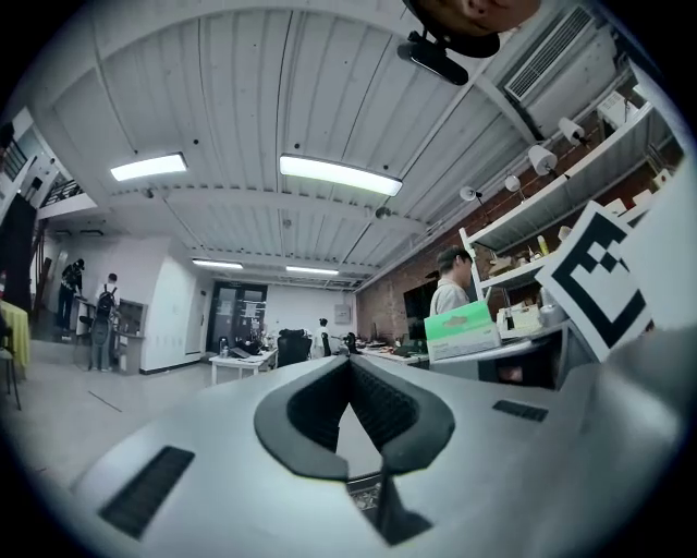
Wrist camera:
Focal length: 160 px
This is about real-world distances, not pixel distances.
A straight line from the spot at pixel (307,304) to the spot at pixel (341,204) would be 3.234 m long.
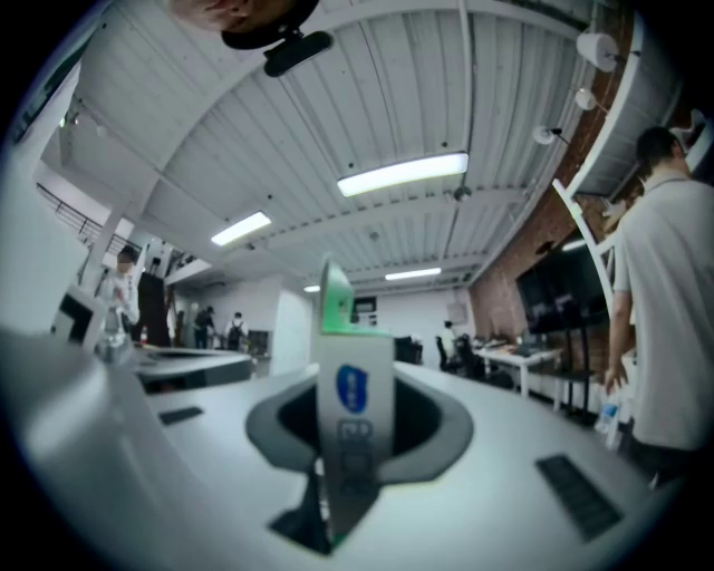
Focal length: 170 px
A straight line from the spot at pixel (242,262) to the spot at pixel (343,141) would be 3.627 m long.
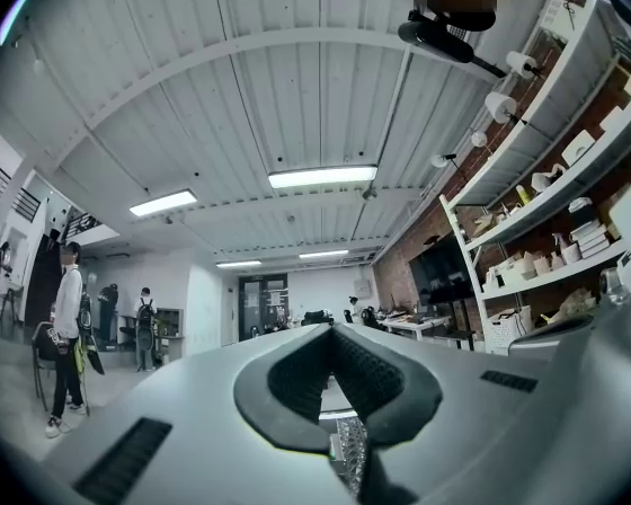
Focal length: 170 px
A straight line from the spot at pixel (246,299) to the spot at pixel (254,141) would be 5.044 m long.
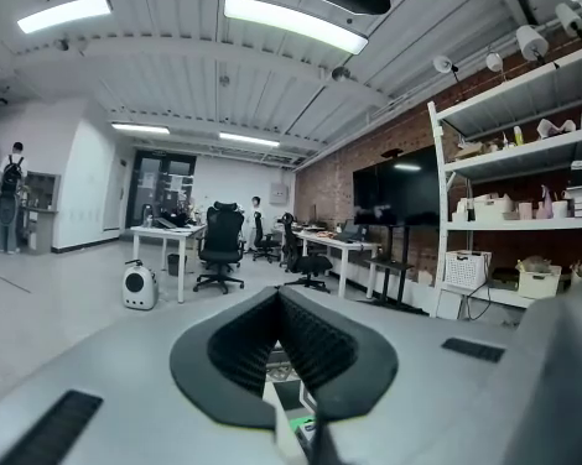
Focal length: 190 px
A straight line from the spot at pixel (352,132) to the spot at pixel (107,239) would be 6.014 m long.
